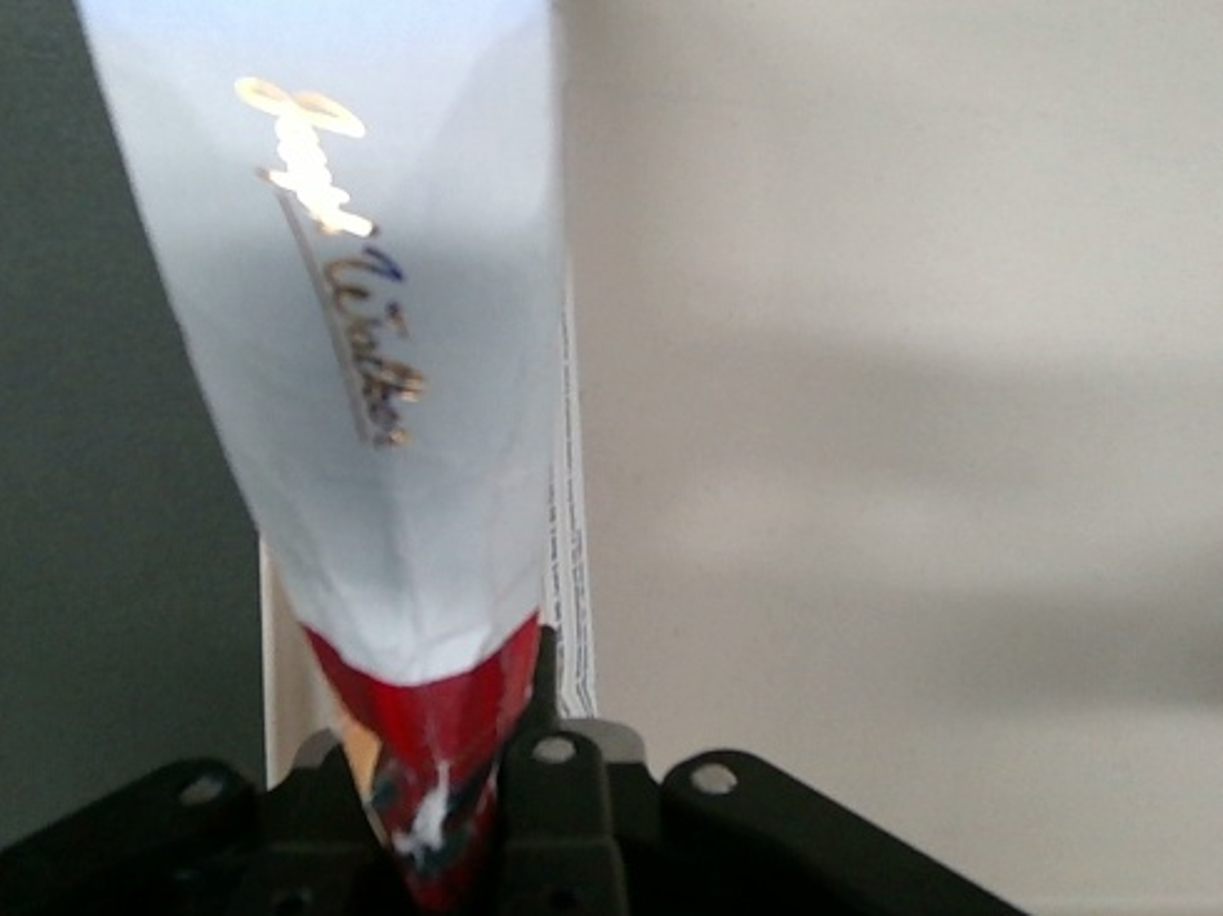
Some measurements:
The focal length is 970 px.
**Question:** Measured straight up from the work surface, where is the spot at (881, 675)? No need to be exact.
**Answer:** 0 cm.

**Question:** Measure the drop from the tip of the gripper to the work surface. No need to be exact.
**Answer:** 8 cm.

